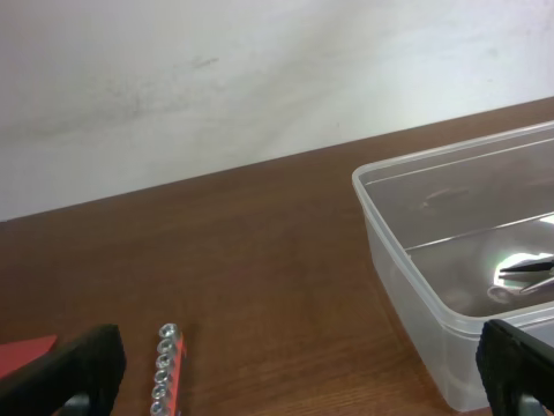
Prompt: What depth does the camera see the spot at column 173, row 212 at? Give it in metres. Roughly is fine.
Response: 0.54 metres

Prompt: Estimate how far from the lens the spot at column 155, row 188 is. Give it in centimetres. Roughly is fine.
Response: 62 centimetres

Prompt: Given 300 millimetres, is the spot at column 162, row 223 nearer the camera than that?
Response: nope

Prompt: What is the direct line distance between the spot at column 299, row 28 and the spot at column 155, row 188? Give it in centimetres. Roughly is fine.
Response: 33 centimetres

